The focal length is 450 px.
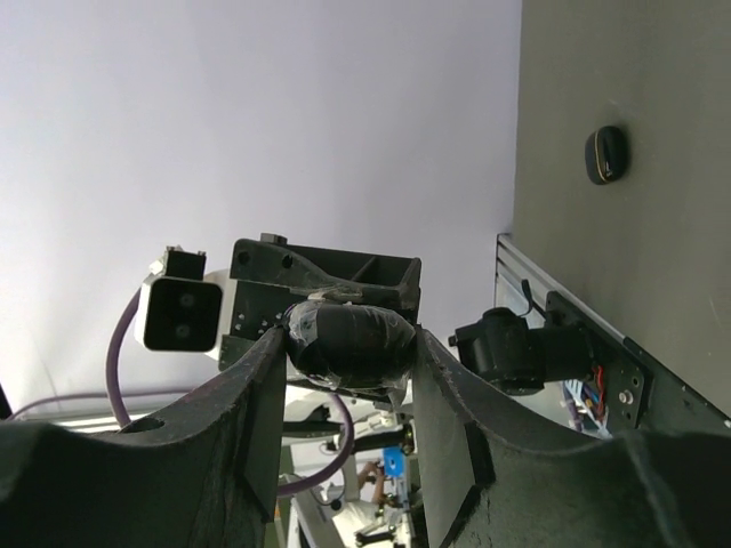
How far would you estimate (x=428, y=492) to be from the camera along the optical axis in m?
0.097

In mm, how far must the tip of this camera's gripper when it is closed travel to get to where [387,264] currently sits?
81

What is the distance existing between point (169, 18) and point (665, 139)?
0.632 m

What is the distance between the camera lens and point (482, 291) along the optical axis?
0.818 meters

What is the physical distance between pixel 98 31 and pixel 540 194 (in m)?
0.653

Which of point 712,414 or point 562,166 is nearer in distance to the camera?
point 712,414

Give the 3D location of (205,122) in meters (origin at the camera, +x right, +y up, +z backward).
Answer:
(-0.243, 0.235, -0.674)

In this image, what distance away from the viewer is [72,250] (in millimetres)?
733

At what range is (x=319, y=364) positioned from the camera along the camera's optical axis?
129mm

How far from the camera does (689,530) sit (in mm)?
30

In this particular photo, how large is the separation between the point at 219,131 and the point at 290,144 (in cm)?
10.8

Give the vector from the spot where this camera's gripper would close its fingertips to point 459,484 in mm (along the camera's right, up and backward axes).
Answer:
(19, -13, 79)

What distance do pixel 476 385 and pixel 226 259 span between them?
2.326ft

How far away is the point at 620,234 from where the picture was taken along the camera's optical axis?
43.6 cm

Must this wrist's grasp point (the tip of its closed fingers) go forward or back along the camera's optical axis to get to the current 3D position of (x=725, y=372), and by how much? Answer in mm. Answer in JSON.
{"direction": "forward", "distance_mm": 179}

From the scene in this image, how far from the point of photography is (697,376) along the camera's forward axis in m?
0.356

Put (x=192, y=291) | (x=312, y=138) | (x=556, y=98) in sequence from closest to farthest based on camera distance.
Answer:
(x=192, y=291)
(x=556, y=98)
(x=312, y=138)

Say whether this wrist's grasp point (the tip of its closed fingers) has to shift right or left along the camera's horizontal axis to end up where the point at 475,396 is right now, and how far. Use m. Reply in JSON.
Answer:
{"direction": "right", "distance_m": 0.026}

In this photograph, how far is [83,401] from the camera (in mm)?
838

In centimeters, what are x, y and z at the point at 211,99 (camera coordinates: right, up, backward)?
(-22.9, 26.5, -66.3)

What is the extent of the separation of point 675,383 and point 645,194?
16.6 cm

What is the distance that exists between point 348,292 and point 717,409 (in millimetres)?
343

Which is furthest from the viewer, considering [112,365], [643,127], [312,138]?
[312,138]

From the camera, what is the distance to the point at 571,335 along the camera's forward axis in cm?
49.0

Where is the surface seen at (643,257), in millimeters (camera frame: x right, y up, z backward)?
(256, 19, -407)

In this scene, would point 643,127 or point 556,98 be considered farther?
point 556,98

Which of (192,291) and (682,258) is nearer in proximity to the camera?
(192,291)
